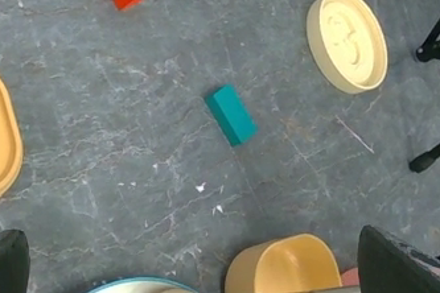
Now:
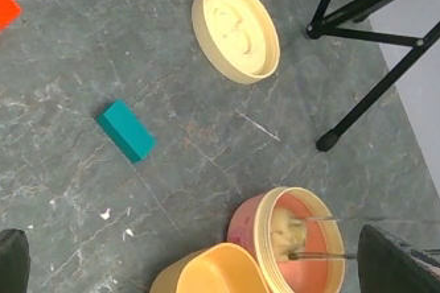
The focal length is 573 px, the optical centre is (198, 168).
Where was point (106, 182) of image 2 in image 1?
[205, 158]
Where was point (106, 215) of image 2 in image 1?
[201, 188]
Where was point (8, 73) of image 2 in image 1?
[135, 43]
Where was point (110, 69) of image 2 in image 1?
[224, 56]
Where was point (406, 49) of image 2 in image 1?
out of view
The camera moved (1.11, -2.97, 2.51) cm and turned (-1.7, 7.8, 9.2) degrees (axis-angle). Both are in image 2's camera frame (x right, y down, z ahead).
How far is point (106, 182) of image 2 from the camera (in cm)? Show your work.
In image 1: (205, 158)
Lens distortion: small
Corrected for the turn = (205, 158) rotated by (1.7, -7.8, -9.2) degrees = (124, 146)
Parallax in y = 146 - 182 = -36 px
Pixels from centre = 146 - 168 = -22 px
Depth = (focal length × move down - pixels from centre × move ahead) / parallax = (573 × (-2.97) - (-22) × 2.51) / (-36) = (-1701.81 - (-55.22)) / (-36) = -1646.59 / (-36) = 45.7 cm
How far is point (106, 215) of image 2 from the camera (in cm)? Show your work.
In image 1: (201, 188)
Lens distortion: small
Corrected for the turn = (201, 188) rotated by (1.7, -7.8, -9.2) degrees = (125, 177)
Parallax in y = 177 - 215 = -38 px
Pixels from centre = 177 - 168 = 9 px
Depth = (focal length × move down - pixels from centre × move ahead) / parallax = (573 × (-2.97) - 9 × 2.51) / (-38) = (-1701.81 - 22.59) / (-38) = -1724.4 / (-38) = 45.4 cm
